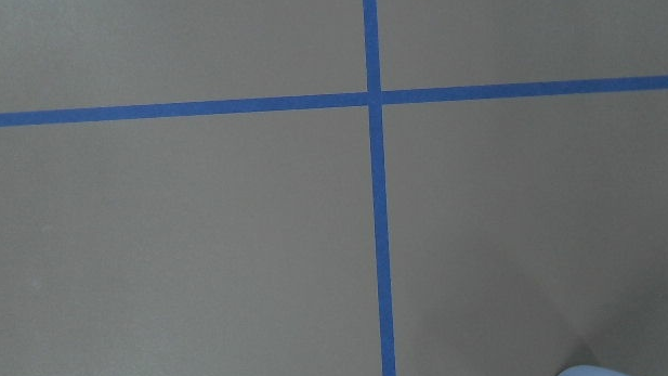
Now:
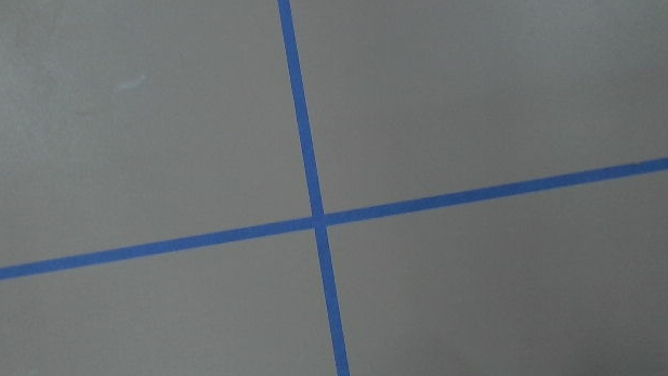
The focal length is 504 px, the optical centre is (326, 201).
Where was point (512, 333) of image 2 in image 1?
[568, 241]
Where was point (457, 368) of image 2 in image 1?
[505, 272]
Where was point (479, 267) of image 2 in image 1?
[542, 167]
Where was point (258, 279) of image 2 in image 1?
[300, 154]
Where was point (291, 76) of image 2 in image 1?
out of view
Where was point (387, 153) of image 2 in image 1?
[458, 30]
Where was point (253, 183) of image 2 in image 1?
[305, 48]
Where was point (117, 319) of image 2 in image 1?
[142, 182]
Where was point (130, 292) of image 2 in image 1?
[158, 154]
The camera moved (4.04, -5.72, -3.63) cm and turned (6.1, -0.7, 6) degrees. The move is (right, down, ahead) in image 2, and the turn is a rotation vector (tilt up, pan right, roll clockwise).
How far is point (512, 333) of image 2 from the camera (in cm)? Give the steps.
Match in image 1: (568, 241)
Lens distortion: small
With the camera's turn undone = (568, 241) rotated by (-6.1, 0.7, -6) degrees = (584, 269)
Parallax in x = 584 - 512 = 72 px
Pixels from centre = 584 - 326 = 258 px
Depth = (focal length * move right - pixels from centre * move ahead) / parallax = (504 * 4.04 - 258 * (-3.63)) / 72 = (2036.16 - (-936.54)) / 72 = 2972.7 / 72 = 41.3 cm
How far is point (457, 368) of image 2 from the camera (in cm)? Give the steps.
Match in image 1: (505, 272)
Lens distortion: small
With the camera's turn undone = (505, 272) rotated by (-6.1, 0.7, -6) degrees = (525, 308)
Parallax in x = 525 - 457 = 68 px
Pixels from centre = 525 - 326 = 199 px
Depth = (focal length * move right - pixels from centre * move ahead) / parallax = (504 * 4.04 - 199 * (-3.63)) / 68 = (2036.16 - (-722.37)) / 68 = 2758.53 / 68 = 40.6 cm
